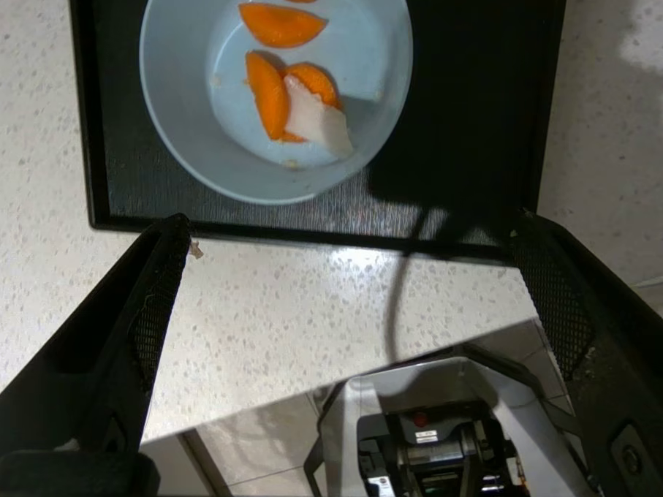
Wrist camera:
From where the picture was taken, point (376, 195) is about 0.253m away.
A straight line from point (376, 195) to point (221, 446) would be 1.316m long.
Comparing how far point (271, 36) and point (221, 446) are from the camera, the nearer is point (271, 36).
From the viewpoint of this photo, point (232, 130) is 0.241m away.
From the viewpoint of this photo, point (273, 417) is 1.305m away.
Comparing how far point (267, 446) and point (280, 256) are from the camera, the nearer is point (280, 256).
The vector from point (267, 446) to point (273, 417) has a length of 0.098m.
